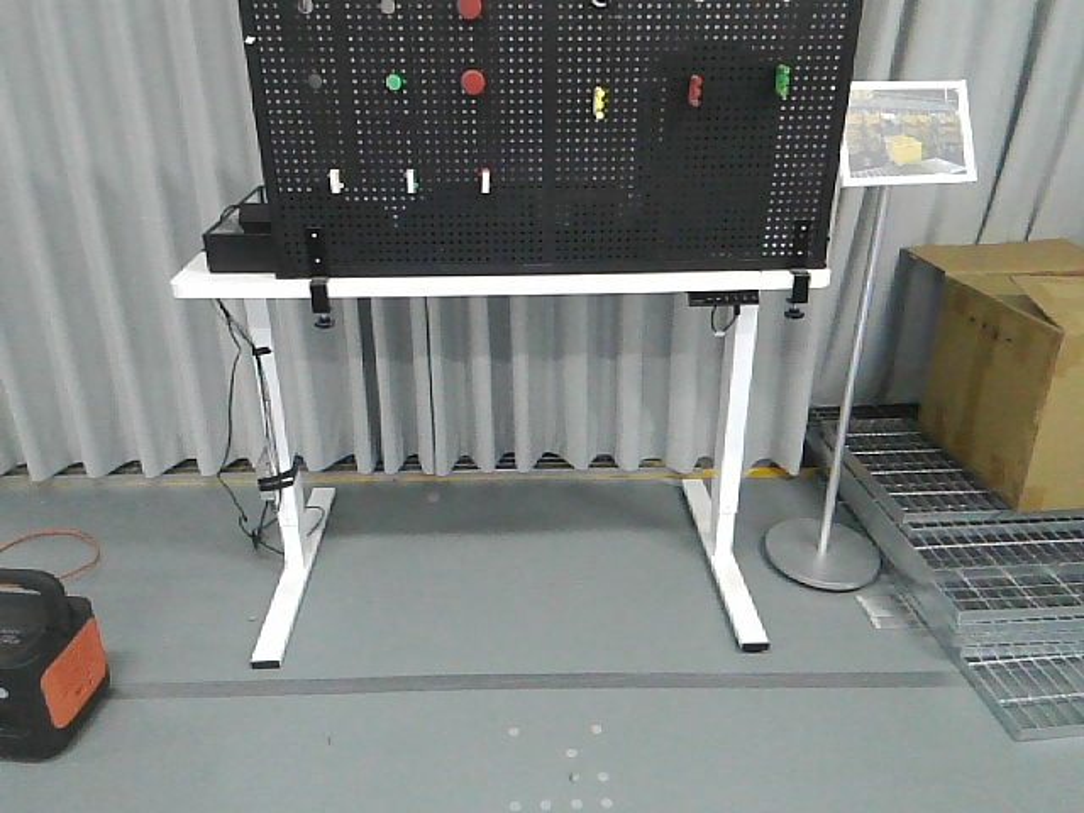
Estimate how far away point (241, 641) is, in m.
1.870
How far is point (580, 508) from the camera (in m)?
2.338
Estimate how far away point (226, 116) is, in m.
2.092
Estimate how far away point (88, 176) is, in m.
2.119
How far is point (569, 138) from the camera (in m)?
1.405
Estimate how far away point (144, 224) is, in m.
2.212
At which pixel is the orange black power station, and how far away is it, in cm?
(68, 669), 155.6 cm
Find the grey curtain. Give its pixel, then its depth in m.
(121, 119), 2.105 m
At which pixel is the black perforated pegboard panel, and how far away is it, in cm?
(422, 136), 138.2 cm
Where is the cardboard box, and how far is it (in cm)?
(988, 341), 198.2 cm
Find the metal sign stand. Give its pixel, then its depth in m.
(895, 132), 1.672 m
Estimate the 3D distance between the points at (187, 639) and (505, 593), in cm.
73.9
